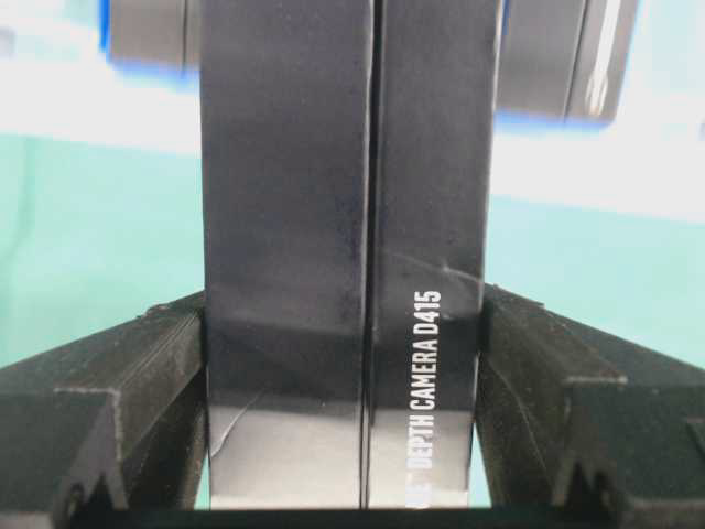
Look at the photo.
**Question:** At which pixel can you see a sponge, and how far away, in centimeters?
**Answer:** I can't spot any sponge.

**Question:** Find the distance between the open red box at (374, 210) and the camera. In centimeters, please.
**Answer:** This photo doesn't show any open red box.

**Question:** please estimate depth for the black box at (285, 219)
In centimeters, please.
**Answer:** 11.5 centimetres.

